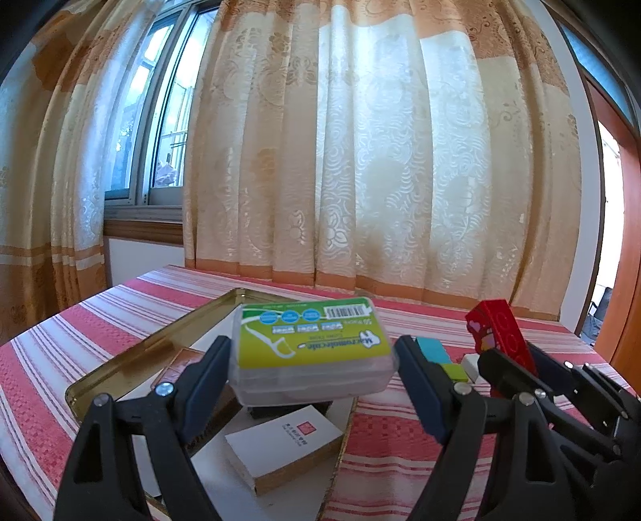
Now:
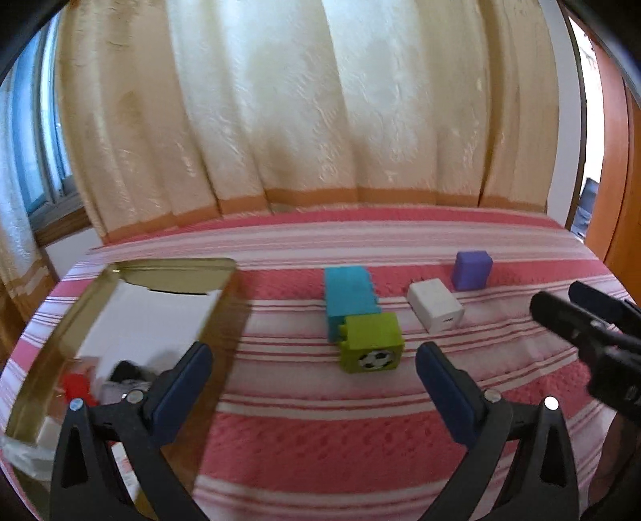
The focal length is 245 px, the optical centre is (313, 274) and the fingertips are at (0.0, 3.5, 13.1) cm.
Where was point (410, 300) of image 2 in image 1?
[463, 364]
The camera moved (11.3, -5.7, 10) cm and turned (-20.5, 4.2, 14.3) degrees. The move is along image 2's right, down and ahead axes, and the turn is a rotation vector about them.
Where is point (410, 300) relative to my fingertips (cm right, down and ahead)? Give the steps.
Match in image 1: (463, 364)
Lens distortion: too large to triangulate
Depth by eye ≈ 21.8 cm
Right of the camera ≈ 9.2 cm
Down from the camera ≈ 2.5 cm
From the fingertips = (right, down, depth) - fingertips = (9.2, 2.5, 21.8) - (0.0, 3.5, 13.1) = (9.2, -1.0, 8.7) cm
Is that point where the fingertips would close? no
